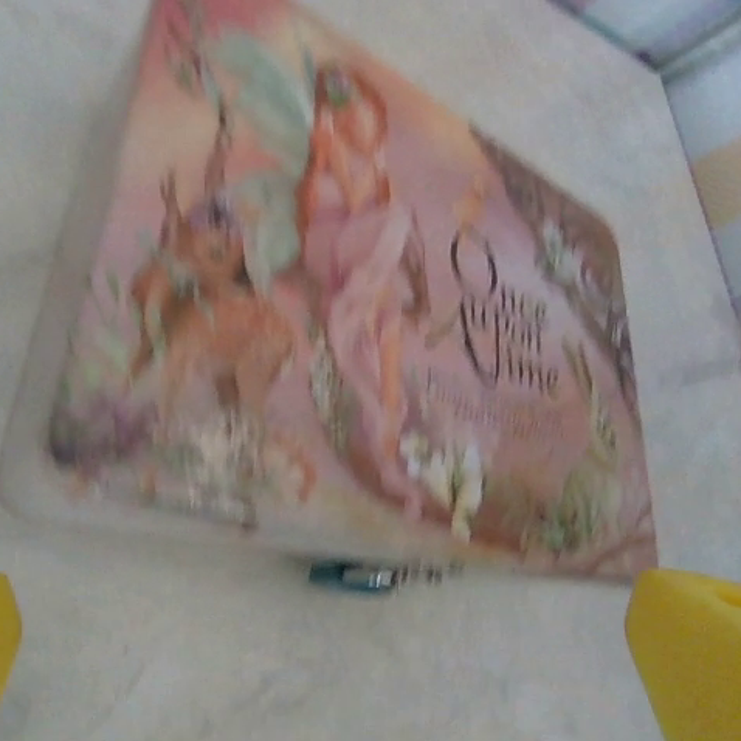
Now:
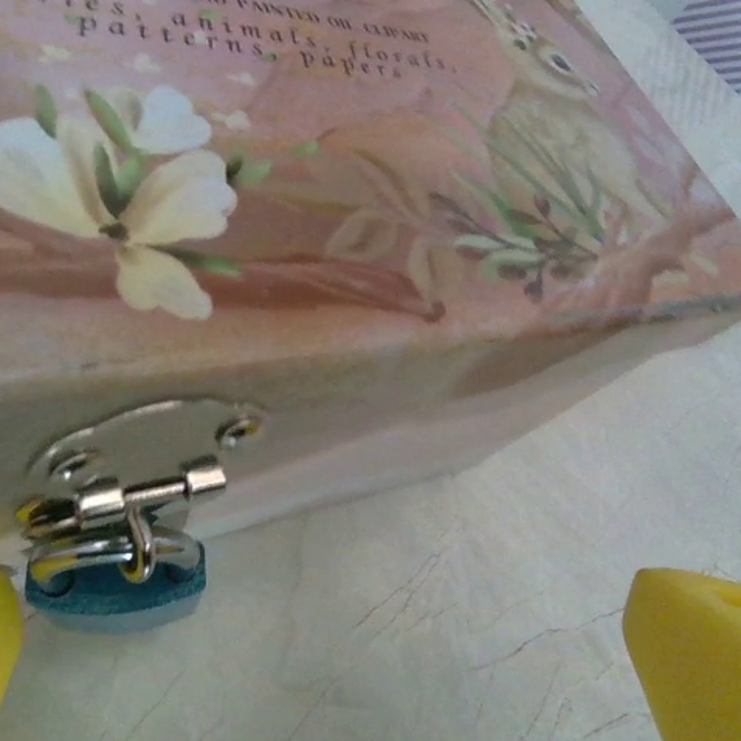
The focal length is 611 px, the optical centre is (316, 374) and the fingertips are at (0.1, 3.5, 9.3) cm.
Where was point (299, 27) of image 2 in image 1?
[517, 413]
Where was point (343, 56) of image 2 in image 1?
[527, 430]
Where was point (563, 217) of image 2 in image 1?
[578, 526]
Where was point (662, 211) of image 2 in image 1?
[618, 532]
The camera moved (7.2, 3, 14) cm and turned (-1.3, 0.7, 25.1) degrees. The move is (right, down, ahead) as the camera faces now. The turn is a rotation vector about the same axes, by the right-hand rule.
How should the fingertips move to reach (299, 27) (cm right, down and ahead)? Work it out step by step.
Same point in image 1: (517, 413)
Lens distortion: small
With the camera's turn undone = (517, 413) rotated by (1.3, -0.7, -25.1) degrees = (504, 312)
Shift in y = 312 - 27 = 285 px
Pixels from centre = 312 - 374 = -62 px
Depth = (focal length × move down - pixels from centre × move ahead) / shift = (611 × 3 - (-62) × 14) / 285 = (1833 - (-868)) / 285 = 2701 / 285 = 9.5 cm
Right of the camera = (x - centre x) × depth / focal length = (299 - 316) × 9.5 / 611 = -0.3 cm
Down from the camera = (y - centre y) × depth / focal length = (27 - 374) × 9.5 / 611 = -5.4 cm
From the fingertips = (right, down, depth) - fingertips = (-0.3, -5.4, 9.5) - (0.1, 3.5, 9.3) = (-0.4, -8.9, 0.2) cm
Is that point where the fingertips would close? no
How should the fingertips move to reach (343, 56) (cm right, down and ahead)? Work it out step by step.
Same point in image 1: (527, 430)
Lens distortion: small
With the camera's turn undone = (527, 430) rotated by (1.3, -0.7, -25.1) degrees = (520, 324)
Shift in y = 324 - 56 = 268 px
Pixels from centre = 324 - 374 = -50 px
Depth = (focal length × move down - pixels from centre × move ahead) / shift = (611 × 3 - (-50) × 14) / 268 = (1833 - (-700)) / 268 = 2533 / 268 = 9.5 cm
Right of the camera = (x - centre x) × depth / focal length = (343 - 316) × 9.5 / 611 = 0.4 cm
Down from the camera = (y - centre y) × depth / focal length = (56 - 374) × 9.5 / 611 = -4.9 cm
From the fingertips = (right, down, depth) - fingertips = (0.4, -4.9, 9.5) - (0.1, 3.5, 9.3) = (0.3, -8.4, 0.2) cm
Is that point where the fingertips would close? no
